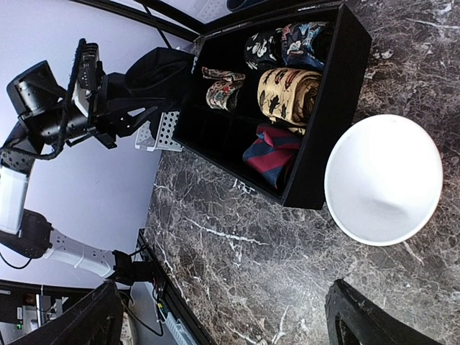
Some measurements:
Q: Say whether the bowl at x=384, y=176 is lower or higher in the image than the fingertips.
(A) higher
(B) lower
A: A
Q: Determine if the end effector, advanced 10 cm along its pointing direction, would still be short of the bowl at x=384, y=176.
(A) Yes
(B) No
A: A
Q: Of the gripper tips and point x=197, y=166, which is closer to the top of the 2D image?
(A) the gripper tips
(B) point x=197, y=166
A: B
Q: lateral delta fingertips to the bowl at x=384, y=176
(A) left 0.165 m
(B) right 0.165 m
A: B
